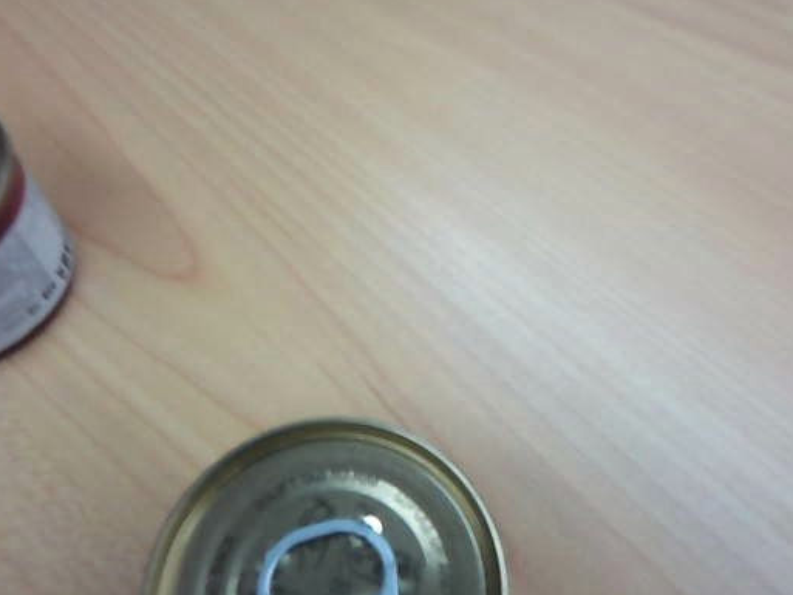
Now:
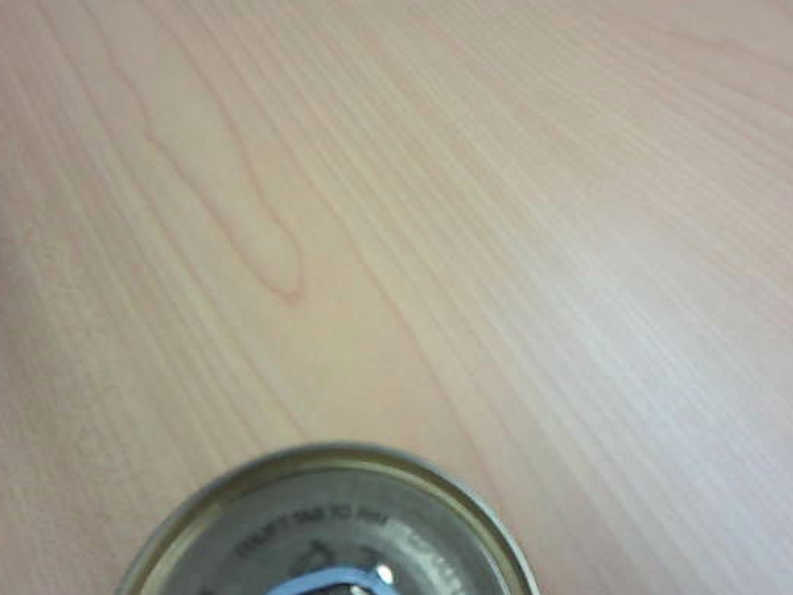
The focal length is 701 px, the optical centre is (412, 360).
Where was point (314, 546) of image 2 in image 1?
moved
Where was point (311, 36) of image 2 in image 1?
out of view
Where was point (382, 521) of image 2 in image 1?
moved
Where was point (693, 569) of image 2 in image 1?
[289, 165]
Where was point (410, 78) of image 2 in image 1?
out of view
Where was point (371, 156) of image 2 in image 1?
out of view
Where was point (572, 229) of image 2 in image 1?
out of view
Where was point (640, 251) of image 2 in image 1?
out of view
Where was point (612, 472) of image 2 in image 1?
[222, 115]
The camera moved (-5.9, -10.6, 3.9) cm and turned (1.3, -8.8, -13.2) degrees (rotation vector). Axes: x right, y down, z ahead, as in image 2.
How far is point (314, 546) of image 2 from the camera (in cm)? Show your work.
Match in image 1: it moved, so can't triangulate
Depth: about 9.5 cm
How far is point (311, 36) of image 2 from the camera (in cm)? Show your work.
Match in image 1: out of view, so can't triangulate
Depth: about 26.9 cm
